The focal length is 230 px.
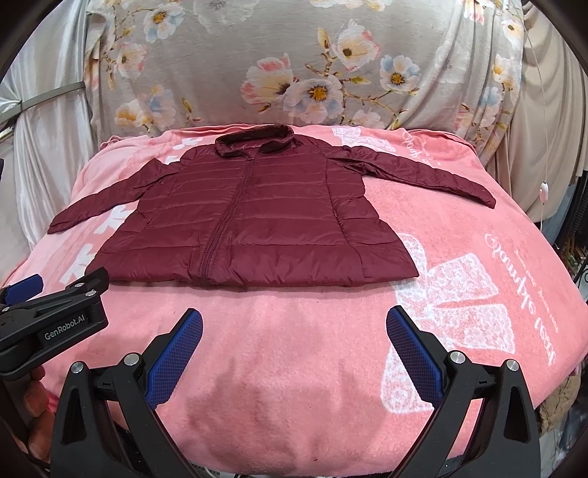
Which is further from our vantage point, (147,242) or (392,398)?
(147,242)

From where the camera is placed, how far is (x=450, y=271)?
0.29 meters

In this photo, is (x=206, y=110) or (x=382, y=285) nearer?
(x=382, y=285)

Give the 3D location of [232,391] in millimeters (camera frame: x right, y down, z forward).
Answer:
(-61, 139, 182)

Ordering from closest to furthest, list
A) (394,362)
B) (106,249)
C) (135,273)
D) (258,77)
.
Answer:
(394,362), (135,273), (106,249), (258,77)

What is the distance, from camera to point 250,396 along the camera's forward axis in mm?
180

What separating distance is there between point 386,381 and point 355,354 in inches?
1.78

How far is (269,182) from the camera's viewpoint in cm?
44.9

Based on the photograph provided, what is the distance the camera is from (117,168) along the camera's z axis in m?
0.56

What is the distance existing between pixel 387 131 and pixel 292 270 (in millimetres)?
746

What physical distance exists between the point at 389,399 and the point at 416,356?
0.15 m

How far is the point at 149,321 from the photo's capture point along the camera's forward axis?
23.4cm

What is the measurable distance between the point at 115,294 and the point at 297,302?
10.77 inches

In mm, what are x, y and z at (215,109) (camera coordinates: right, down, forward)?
(-287, -494, 671)

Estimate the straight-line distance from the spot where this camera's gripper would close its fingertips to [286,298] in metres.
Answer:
0.14

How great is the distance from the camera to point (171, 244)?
0.30 meters

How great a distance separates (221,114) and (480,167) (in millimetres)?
994

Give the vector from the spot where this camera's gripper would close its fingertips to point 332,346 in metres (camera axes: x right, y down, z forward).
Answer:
(0.037, 0.067, 0.091)

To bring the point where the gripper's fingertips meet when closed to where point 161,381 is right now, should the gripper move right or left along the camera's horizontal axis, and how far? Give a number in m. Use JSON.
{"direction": "left", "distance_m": 0.052}

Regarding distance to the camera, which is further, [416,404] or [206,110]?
[206,110]

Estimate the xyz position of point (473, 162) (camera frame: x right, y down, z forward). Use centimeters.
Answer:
(67.1, -32.0, 62.4)

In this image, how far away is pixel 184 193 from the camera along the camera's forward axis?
1.424 feet

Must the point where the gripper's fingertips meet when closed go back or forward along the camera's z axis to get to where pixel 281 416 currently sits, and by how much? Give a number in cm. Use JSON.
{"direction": "forward", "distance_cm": 3.7}

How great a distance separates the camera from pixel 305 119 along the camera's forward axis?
745mm

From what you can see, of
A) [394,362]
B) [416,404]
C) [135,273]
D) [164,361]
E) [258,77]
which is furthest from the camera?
[258,77]

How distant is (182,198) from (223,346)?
0.33 m

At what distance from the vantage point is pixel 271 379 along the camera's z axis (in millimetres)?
194
